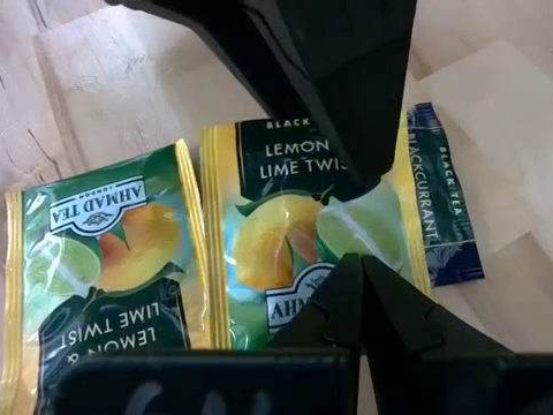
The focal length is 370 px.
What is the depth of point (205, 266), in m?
0.109
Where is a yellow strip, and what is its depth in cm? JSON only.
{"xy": [187, 176], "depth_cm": 12.1}
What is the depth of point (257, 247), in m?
0.107
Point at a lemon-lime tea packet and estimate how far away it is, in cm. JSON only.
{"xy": [107, 292], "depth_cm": 10.9}
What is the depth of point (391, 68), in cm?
8.6
